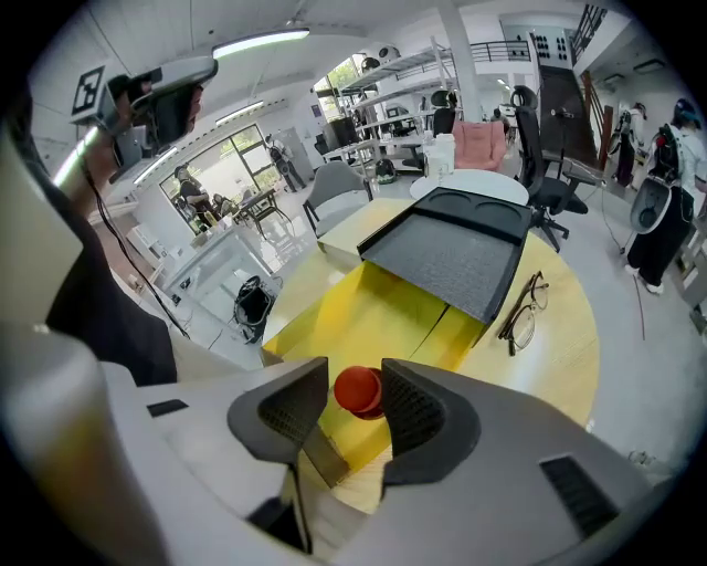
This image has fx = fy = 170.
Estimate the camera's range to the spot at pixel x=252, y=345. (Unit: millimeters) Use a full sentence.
Relative to the camera, the spot at pixel x=252, y=345 sits at a depth of 1315 mm.
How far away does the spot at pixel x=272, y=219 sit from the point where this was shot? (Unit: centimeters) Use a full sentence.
The spot at pixel x=272, y=219 has a depth from the camera of 356.8 cm.
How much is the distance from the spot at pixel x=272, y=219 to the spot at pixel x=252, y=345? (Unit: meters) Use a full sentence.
Measured in 3D, the distance from the spot at pixel x=272, y=219 to the spot at pixel x=252, y=345 is 3.158 m.
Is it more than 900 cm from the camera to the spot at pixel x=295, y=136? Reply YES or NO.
NO
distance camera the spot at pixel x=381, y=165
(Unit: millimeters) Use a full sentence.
The z-distance from the camera to the spot at pixel x=381, y=165 is 2458 mm.
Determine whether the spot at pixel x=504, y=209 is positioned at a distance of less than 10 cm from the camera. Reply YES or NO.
NO
